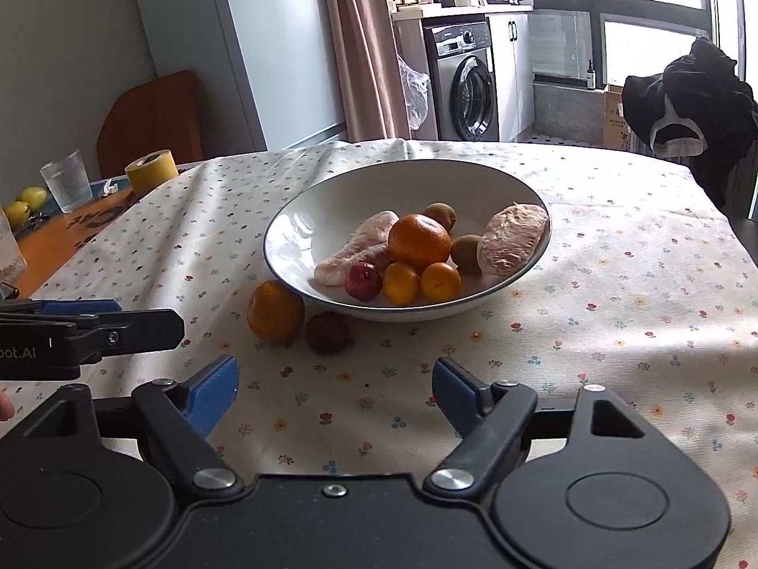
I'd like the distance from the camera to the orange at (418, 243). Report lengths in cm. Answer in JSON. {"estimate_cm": 25.9}
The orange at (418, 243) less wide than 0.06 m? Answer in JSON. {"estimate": true}
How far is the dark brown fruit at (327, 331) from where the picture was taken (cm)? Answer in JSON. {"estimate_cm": 23.8}
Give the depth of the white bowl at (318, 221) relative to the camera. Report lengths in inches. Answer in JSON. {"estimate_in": 13.4}
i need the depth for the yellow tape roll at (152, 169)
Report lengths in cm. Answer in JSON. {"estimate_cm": 56.3}
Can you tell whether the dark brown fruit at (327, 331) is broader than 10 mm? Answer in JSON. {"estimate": true}
